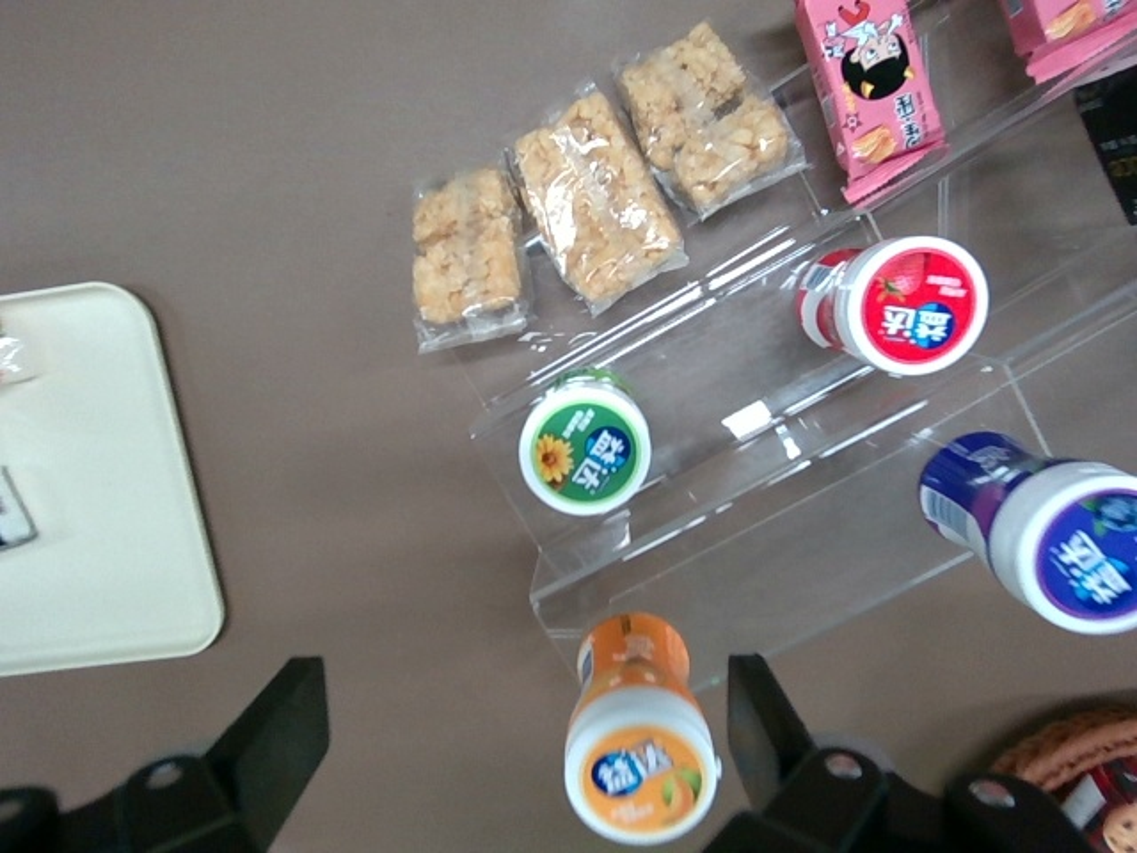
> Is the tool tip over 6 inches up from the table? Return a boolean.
true
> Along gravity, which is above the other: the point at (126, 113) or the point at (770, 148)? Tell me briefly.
The point at (770, 148) is higher.
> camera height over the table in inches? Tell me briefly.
The camera is at 17.7 inches.
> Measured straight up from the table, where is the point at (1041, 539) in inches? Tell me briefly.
Its height is 9.1 inches.
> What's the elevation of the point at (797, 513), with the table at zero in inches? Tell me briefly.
Its height is 2.1 inches.
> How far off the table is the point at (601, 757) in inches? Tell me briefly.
It's 9.2 inches up.
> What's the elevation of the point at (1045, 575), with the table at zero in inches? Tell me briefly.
Its height is 9.1 inches.
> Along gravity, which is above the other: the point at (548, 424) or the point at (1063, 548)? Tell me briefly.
The point at (1063, 548) is higher.
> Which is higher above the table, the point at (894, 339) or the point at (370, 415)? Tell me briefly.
It's the point at (894, 339).
